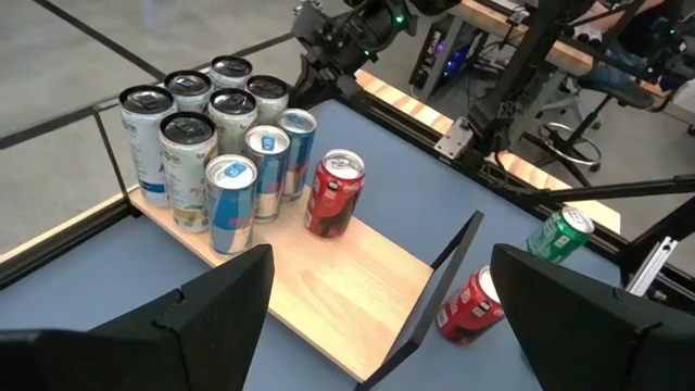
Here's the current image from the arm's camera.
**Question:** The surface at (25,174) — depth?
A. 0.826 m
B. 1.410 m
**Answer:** B

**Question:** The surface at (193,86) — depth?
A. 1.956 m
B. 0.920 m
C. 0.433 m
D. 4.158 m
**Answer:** C

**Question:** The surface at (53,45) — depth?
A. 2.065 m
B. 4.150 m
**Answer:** A

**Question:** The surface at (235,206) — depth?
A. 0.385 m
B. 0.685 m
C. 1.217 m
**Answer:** A

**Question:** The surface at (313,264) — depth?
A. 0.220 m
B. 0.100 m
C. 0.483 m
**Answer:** C

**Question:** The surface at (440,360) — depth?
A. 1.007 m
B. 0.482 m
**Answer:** B

